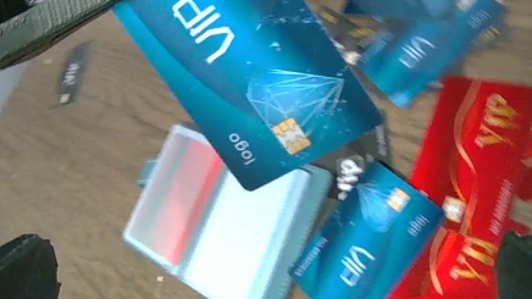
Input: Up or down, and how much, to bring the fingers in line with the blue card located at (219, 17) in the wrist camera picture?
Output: up: 3 centimetres
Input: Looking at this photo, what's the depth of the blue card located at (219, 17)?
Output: 14 centimetres
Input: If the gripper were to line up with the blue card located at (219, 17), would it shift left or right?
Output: left
